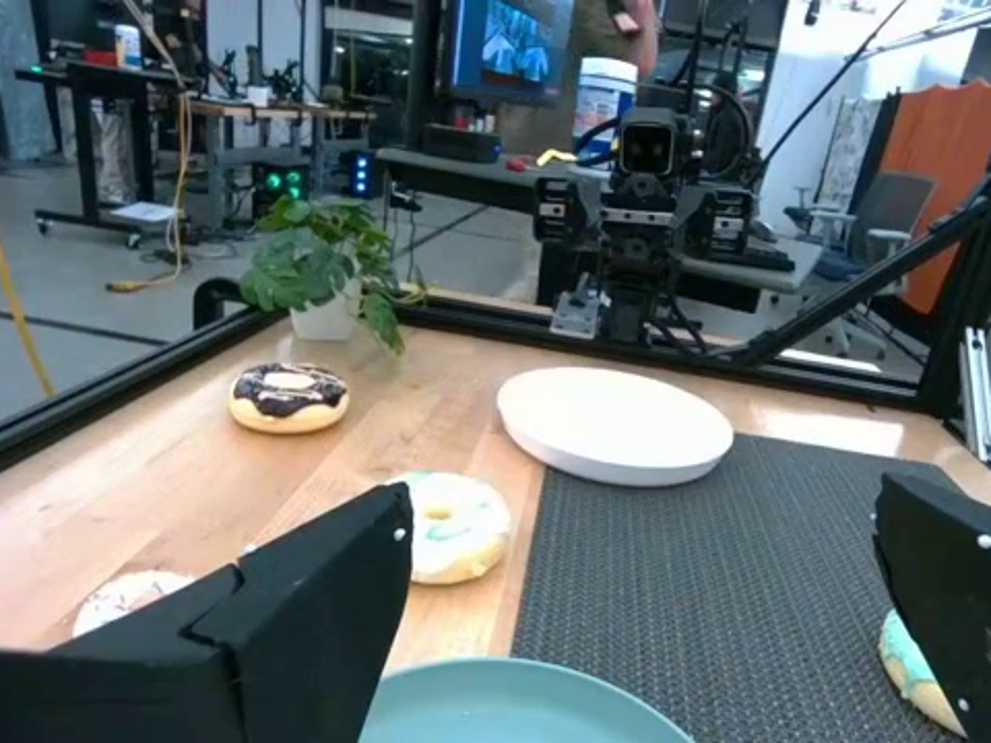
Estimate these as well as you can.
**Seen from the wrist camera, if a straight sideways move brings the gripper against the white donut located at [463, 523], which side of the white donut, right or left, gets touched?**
Right.

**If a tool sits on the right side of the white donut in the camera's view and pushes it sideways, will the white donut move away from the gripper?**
Yes.

